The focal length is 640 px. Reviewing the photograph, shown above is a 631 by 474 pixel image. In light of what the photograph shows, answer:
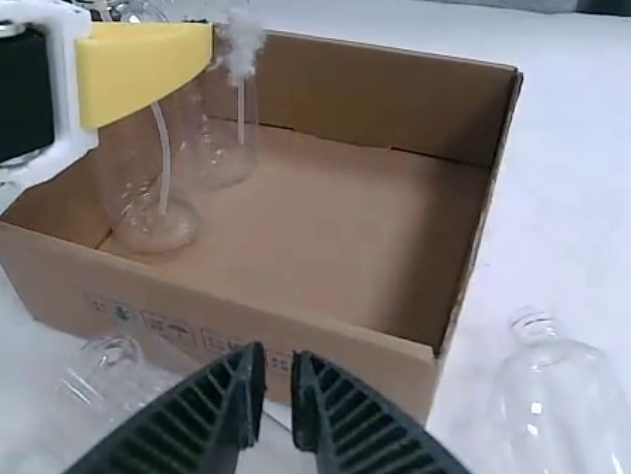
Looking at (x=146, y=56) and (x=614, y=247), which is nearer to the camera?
(x=146, y=56)

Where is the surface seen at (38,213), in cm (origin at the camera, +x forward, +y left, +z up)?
(26.3, 11.4, 1.0)

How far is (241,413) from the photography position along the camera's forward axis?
0.122 metres

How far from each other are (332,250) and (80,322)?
4.59 inches

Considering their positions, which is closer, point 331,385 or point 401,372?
point 331,385

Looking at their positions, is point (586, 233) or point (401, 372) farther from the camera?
point (586, 233)

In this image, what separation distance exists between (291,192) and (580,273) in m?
0.142

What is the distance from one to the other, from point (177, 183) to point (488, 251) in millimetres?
151

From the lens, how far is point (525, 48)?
1.338ft

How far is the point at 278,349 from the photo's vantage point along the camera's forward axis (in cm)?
21.5

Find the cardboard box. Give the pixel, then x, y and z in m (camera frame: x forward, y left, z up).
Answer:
(413, 101), at (0.311, -0.047, 0.065)

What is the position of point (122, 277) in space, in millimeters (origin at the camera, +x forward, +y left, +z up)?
(223, 68, -14)

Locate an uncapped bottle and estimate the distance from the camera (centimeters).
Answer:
[592, 443], 22.8 centimeters

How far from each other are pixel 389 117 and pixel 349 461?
0.248 metres

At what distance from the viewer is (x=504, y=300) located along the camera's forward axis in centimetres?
27.2

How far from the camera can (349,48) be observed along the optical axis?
0.296 m

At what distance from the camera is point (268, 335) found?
21.1cm

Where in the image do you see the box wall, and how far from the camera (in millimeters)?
[230, 334], 221 millimeters

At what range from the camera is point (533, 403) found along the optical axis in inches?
9.43

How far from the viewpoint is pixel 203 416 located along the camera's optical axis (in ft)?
0.363
